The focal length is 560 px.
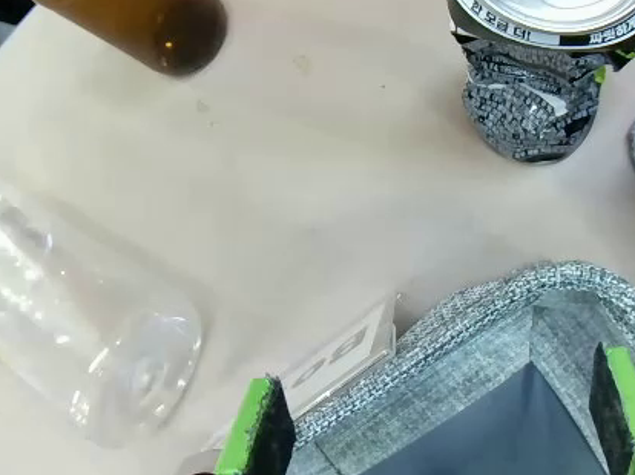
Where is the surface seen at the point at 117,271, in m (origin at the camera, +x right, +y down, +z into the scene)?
(-0.111, 0.019, 0.296)

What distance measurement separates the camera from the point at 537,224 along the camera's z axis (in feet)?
0.753

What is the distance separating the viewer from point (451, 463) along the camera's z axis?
226 millimetres

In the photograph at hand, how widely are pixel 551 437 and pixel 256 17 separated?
25.3 centimetres

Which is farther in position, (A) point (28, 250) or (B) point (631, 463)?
(A) point (28, 250)

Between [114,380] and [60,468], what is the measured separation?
0.263 ft

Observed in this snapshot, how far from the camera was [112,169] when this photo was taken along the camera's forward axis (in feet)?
0.994

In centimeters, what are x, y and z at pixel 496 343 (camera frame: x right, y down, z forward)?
(7.3, 4.4, 21.7)

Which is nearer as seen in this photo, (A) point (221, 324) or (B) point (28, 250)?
(A) point (221, 324)

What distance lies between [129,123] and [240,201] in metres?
0.088

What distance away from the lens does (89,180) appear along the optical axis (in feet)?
1.011

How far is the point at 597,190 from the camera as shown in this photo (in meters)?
0.222

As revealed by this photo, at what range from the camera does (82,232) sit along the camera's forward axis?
307mm

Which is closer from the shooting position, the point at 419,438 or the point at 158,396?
the point at 419,438

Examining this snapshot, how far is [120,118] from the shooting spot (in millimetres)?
305

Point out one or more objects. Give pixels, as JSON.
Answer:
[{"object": "clear bottle", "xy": [37, 304]}]

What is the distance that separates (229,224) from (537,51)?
0.605ft

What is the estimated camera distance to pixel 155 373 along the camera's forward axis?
0.929ft
